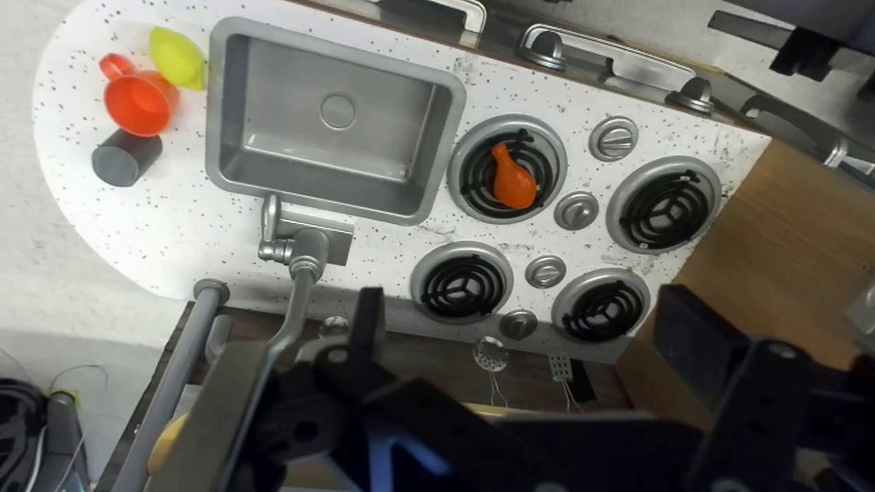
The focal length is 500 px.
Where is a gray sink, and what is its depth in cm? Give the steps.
Position in the image: (225, 103)
Edges: (207, 97), (446, 160)
Span in pixels = sqrt((446 - 207)^2 + (160 - 97)^2) = 247 px
Actual span ≈ 24.7 cm
Depth = focal length * actual span / span in pixels = 500 * 24.7 / 247 = 50.0 cm
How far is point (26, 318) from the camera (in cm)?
132.0
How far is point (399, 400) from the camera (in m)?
0.091
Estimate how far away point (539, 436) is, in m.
0.090
